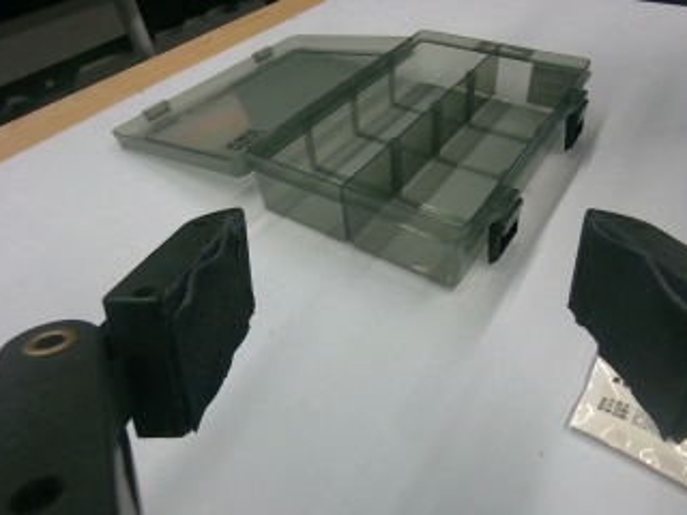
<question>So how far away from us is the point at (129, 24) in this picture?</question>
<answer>Depth: 63.4 inches.</answer>
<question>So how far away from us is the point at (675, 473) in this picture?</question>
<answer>Depth: 6.1 inches.</answer>
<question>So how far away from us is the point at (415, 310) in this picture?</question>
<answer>Depth: 8.7 inches.</answer>
